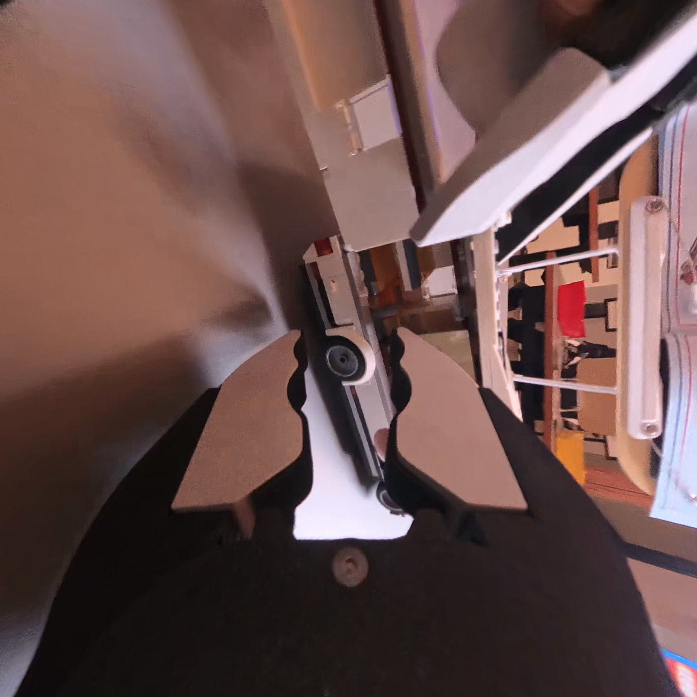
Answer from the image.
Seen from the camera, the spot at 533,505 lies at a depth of six centimetres.
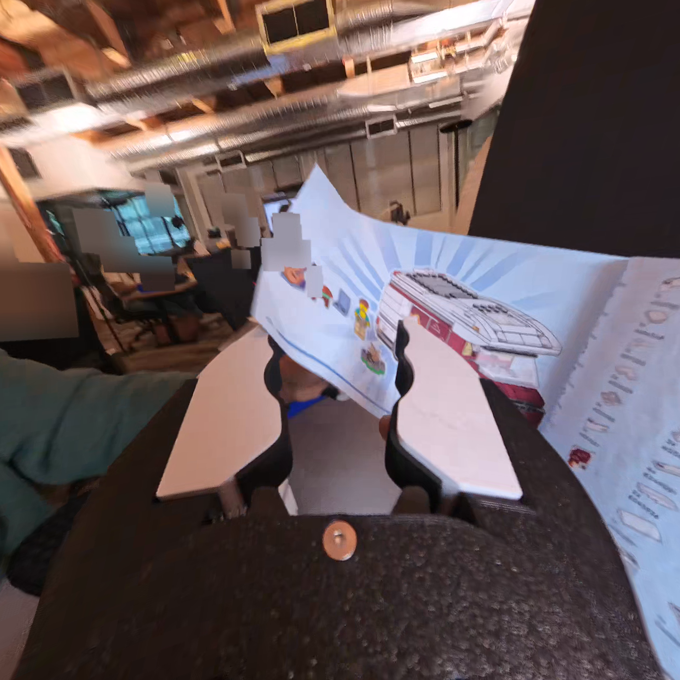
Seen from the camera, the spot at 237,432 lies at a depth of seven centimetres.
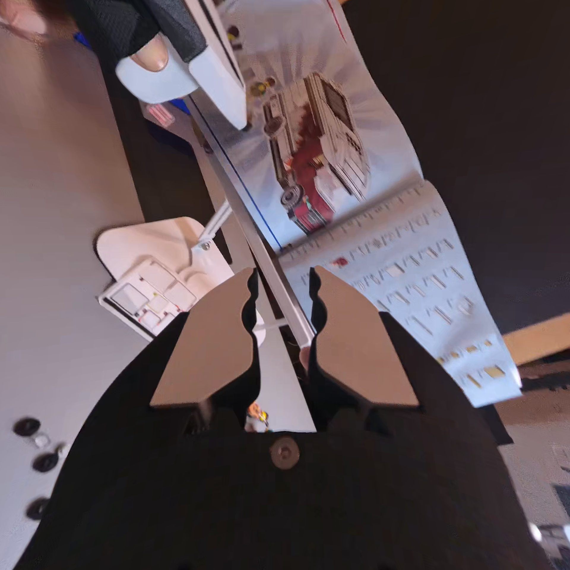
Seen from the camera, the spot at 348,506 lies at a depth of four centimetres.
